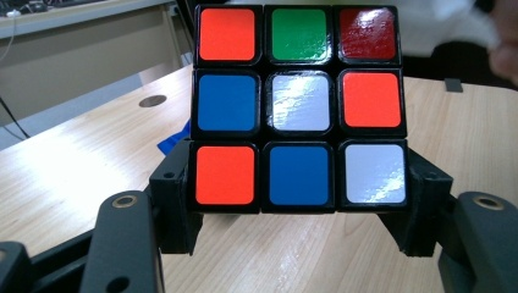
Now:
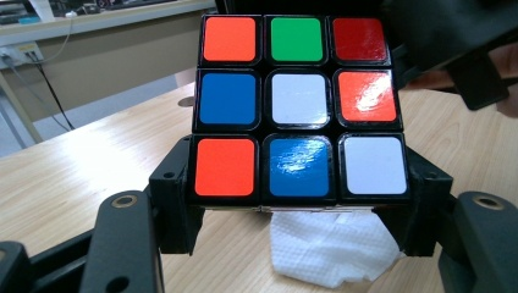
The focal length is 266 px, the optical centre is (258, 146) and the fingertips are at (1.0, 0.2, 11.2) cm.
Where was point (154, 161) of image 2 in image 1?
[117, 166]
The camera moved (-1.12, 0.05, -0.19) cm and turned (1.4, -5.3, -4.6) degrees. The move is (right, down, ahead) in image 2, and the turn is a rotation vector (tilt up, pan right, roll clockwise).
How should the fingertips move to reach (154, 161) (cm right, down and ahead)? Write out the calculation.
In image 1: (117, 166)
Lens distortion: small
Corrected for the turn = (117, 166) rotated by (-1.4, 5.3, 4.6) degrees = (146, 162)
Disparity in x = 146 - 154 = -8 px, too small to triangulate
Depth by eye: about 33.6 cm
Right of the camera = (x - centre x) * depth / focal length = (154 - 258) * 33.6 / 266 = -13.1 cm
Down from the camera = (y - centre y) * depth / focal length = (161 - 146) * 33.6 / 266 = 1.9 cm
From the fingertips = (right, down, depth) - fingertips = (-13.1, 1.9, 33.6) - (1.0, 0.2, 11.2) = (-14.1, 1.7, 22.4) cm
Is that point where the fingertips would close? no
